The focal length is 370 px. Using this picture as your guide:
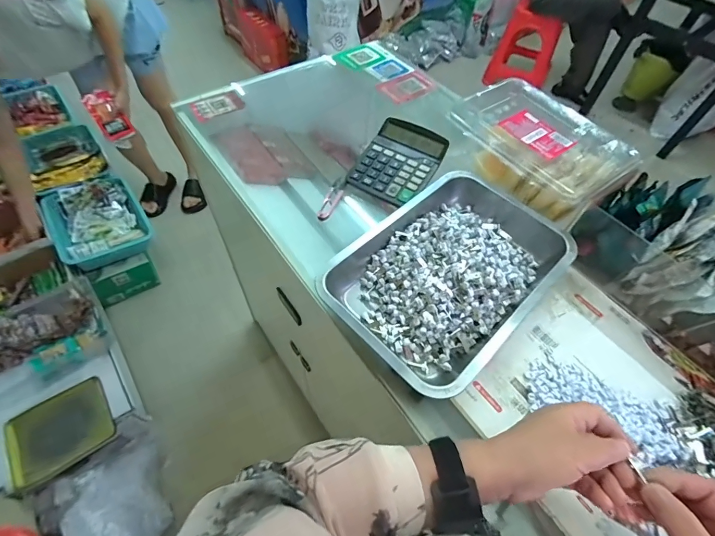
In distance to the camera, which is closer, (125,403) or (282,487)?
(282,487)

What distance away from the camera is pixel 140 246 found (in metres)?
1.33

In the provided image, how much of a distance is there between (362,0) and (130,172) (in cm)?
156.5

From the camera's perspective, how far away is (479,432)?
397mm

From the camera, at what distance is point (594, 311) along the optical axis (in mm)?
482

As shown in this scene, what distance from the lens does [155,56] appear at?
127.2 cm

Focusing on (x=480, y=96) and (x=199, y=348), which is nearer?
(x=480, y=96)

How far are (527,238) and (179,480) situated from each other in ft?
4.20

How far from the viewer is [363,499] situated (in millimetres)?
276

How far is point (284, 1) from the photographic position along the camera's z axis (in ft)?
6.72

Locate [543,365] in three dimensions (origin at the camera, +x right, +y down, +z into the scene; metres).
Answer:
(0.219, 0.115, 0.437)

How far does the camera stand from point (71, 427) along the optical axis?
1053 mm

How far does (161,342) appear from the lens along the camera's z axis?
4.579ft

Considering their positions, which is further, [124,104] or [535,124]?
[124,104]

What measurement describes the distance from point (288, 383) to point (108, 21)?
1.30 metres

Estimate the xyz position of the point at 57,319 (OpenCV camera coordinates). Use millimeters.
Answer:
(-926, 160, 1145)

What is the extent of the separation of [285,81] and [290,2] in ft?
4.76

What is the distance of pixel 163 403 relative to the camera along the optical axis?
4.251 feet

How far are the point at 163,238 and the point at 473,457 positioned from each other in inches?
63.78

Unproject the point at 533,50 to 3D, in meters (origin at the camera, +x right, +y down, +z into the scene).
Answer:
(1.126, -1.385, 2.369)

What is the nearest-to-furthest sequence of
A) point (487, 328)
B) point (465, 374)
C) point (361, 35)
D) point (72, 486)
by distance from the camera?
point (465, 374) → point (487, 328) → point (72, 486) → point (361, 35)

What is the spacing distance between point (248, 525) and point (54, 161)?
5.828 feet

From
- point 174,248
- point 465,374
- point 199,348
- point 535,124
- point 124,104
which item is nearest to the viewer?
point 465,374
